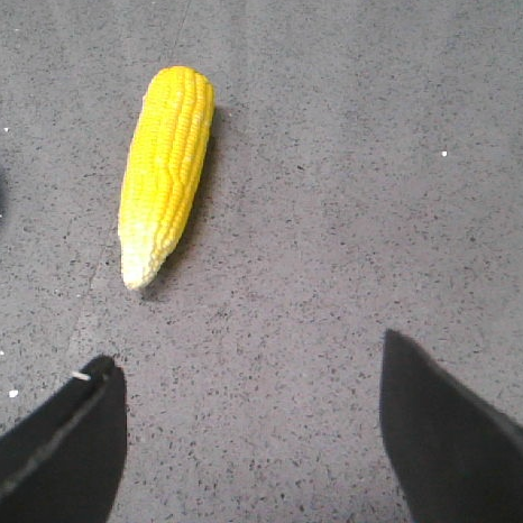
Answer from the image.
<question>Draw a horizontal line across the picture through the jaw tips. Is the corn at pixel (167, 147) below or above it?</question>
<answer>above</answer>
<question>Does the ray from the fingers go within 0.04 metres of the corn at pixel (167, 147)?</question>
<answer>nope</answer>
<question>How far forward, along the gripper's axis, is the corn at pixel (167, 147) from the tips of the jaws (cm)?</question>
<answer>25.5</answer>
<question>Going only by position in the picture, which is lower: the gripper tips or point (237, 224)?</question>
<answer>the gripper tips</answer>
